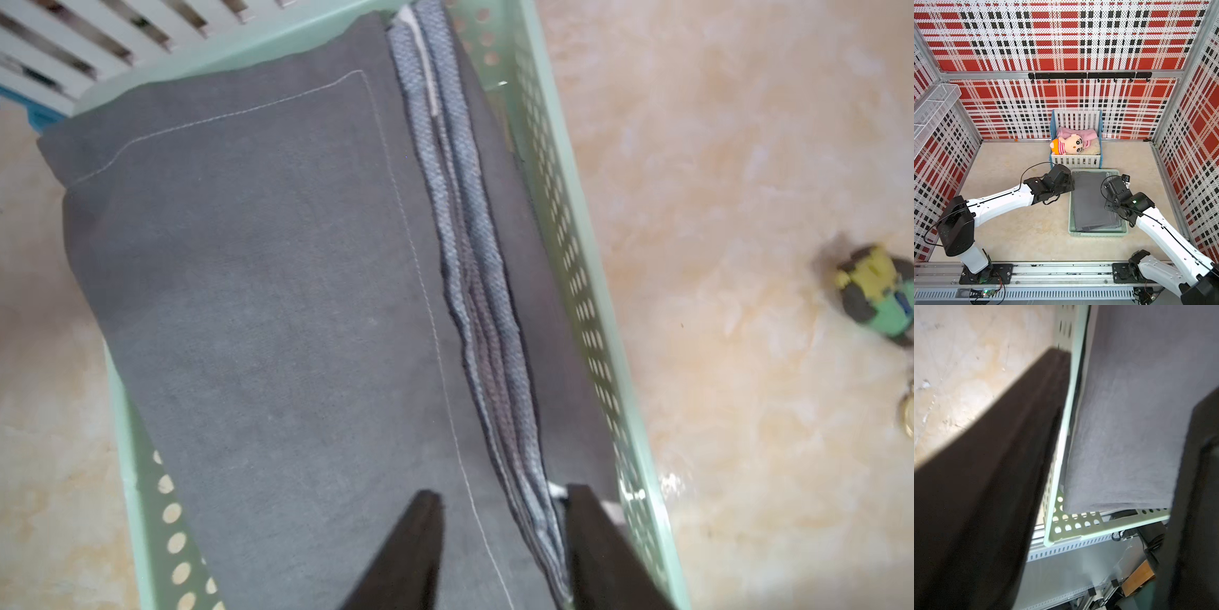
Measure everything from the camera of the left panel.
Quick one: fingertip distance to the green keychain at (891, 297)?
0.246 m.
